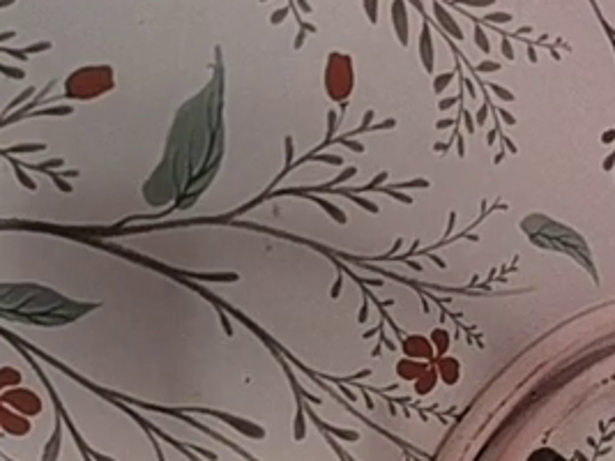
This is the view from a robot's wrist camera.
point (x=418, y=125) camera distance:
160 mm.
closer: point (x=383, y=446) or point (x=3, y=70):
Point (x=3, y=70).
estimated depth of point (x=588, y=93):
168 mm.
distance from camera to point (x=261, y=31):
151 mm.
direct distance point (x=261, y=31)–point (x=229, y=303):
54 mm.
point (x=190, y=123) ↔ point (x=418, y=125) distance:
47 mm.
